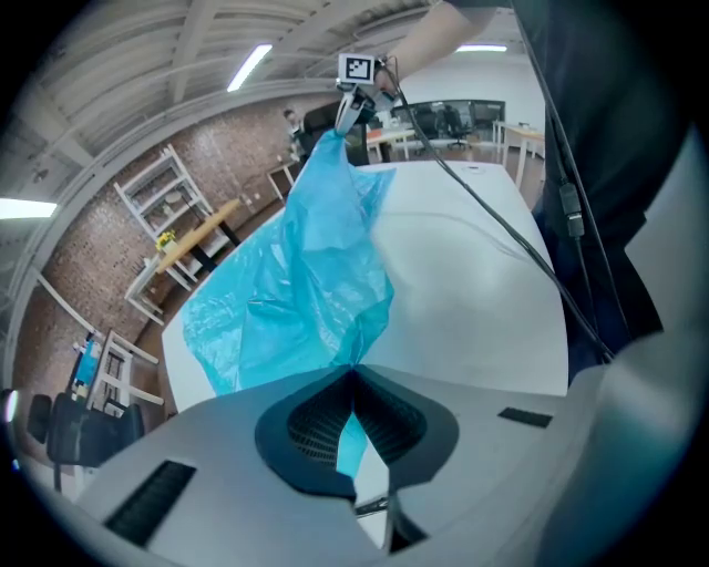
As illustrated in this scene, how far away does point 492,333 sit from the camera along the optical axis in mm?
112

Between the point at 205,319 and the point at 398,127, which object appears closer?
the point at 205,319

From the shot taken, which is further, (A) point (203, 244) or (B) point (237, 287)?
(A) point (203, 244)

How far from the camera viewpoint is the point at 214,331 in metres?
0.209

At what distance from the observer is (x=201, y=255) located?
1.113 m

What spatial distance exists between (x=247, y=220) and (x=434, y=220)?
13.116 ft

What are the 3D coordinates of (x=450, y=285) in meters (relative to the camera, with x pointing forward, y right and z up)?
(0.156, 0.102, -0.007)

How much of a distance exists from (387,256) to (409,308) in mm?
81

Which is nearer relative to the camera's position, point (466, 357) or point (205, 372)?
point (466, 357)

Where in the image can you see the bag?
(311,276)

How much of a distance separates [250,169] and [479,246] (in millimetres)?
4275

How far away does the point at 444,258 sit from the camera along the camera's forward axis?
18.1 cm

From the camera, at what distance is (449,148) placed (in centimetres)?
331.7

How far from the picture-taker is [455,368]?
107 millimetres

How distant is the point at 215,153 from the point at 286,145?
5.762 ft

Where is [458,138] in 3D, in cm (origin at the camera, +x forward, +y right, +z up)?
(321.4, 287.2, 374.6)

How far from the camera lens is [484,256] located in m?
0.164

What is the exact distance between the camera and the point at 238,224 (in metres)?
3.080
